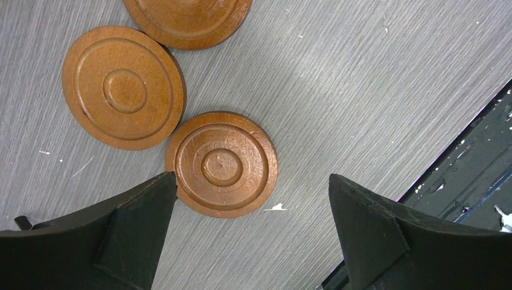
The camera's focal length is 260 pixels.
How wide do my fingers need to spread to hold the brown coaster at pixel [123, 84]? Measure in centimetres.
10.9

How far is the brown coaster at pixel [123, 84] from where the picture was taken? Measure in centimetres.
23.5

